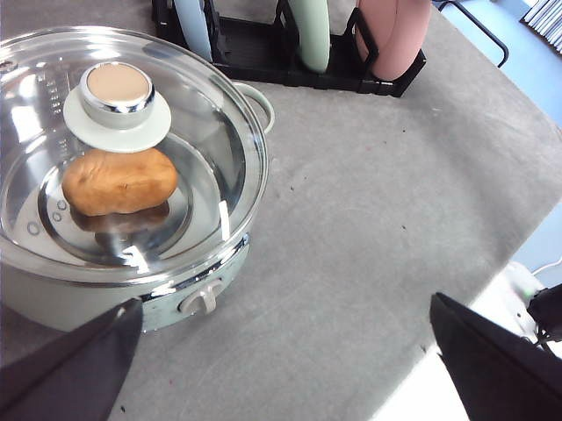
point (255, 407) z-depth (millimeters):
377
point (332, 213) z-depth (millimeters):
523
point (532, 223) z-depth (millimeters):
654
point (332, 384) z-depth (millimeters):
412
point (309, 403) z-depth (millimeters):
394
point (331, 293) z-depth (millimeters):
464
